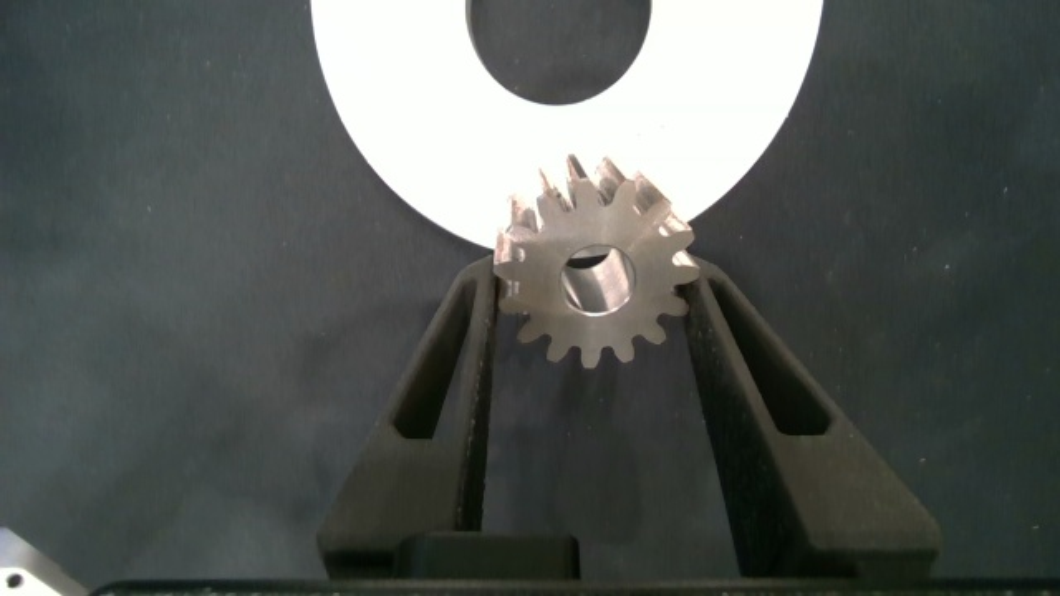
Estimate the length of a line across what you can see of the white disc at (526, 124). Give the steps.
Real size ≈ 12.2 cm
Opposite edges: (343, 124), (780, 124)
Apparent size = 780 - 343 = 437 px
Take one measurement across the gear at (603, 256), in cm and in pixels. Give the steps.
Real size ≈ 3.5 cm
Opposite edges: (528, 315), (669, 205)
Apparent size = √((669 - 528)² + (315 - 205)²) = 179 px
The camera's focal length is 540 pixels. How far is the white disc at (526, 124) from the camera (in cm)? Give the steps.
Distance = focal length · real size / apparent size = 540 · 12.2 / 437 = 15.1 cm
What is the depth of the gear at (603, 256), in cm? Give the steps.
Distance = focal length · real size / apparent size = 540 · 3.5 / 179 = 10.6 cm
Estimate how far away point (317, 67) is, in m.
0.160
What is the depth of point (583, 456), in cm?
18.5
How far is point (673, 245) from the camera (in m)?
0.103
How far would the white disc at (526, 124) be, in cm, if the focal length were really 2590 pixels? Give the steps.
Distance = focal length · real size / apparent size = 2590 · 12.2 / 437 = 72.3 cm
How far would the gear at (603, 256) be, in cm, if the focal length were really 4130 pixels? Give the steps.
Distance = focal length · real size / apparent size = 4130 · 3.5 / 179 = 80.8 cm
